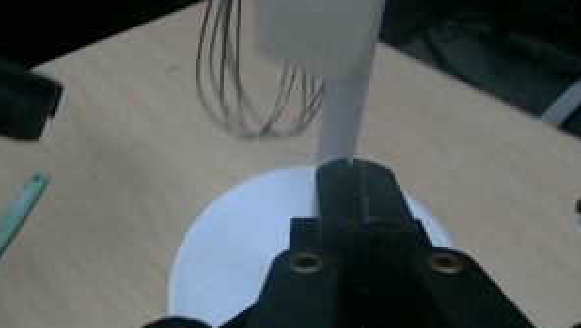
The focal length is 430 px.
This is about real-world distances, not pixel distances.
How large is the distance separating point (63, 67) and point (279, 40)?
423mm

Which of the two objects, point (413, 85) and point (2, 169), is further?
point (413, 85)

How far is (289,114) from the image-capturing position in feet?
1.451

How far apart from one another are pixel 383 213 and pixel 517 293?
0.274 metres

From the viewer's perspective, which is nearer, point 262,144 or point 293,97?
point 262,144

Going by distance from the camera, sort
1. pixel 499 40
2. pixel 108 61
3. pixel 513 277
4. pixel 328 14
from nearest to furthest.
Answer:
pixel 328 14
pixel 513 277
pixel 108 61
pixel 499 40

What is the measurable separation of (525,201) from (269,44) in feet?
0.984

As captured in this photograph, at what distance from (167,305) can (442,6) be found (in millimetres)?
1902

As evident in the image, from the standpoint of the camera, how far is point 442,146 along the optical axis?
1.343ft

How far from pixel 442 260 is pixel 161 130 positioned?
38.7 cm

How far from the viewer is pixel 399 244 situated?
0.079 meters

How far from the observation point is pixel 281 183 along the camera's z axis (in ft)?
1.186

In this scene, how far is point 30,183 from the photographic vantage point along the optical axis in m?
0.371

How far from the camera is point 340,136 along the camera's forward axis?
196mm

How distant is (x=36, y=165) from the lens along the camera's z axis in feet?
1.288

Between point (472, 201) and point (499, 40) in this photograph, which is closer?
point (472, 201)

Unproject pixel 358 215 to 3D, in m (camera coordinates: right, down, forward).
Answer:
(0.014, 0.010, 0.086)

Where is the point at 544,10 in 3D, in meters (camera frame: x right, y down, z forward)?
(1.177, -0.710, 1.909)

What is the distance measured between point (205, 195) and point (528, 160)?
0.999ft

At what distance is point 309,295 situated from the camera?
6.3 centimetres

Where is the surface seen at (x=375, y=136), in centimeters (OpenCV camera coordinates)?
(8.5, -2.7, 42.0)

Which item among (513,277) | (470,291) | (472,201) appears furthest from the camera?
(472,201)

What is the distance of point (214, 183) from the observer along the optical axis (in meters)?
0.377
